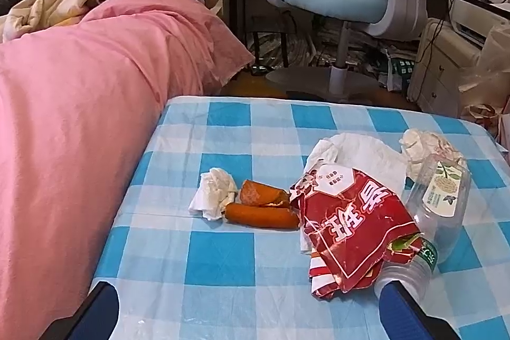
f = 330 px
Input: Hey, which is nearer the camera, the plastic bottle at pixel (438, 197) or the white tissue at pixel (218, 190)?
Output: Comparing the plastic bottle at pixel (438, 197) with the white tissue at pixel (218, 190), the nearer to the camera is the plastic bottle.
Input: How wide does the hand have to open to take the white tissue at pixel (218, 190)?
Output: The estimated width of the white tissue at pixel (218, 190) is 1.4 in.
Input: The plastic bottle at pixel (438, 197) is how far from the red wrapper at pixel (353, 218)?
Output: As the crow flies, the red wrapper at pixel (353, 218) to the plastic bottle at pixel (438, 197) is 3.1 in.
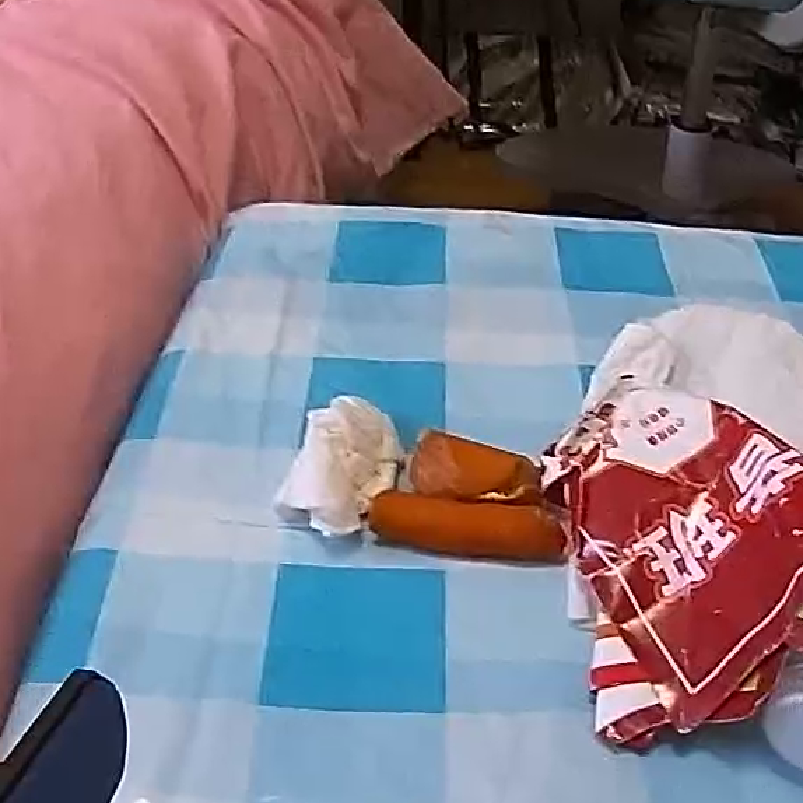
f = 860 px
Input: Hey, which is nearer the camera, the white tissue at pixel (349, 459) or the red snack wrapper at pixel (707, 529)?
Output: Comparing the white tissue at pixel (349, 459) with the red snack wrapper at pixel (707, 529), the nearer to the camera is the red snack wrapper.
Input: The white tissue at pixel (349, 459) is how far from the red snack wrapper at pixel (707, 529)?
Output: As the crow flies, the red snack wrapper at pixel (707, 529) to the white tissue at pixel (349, 459) is 4.9 in.
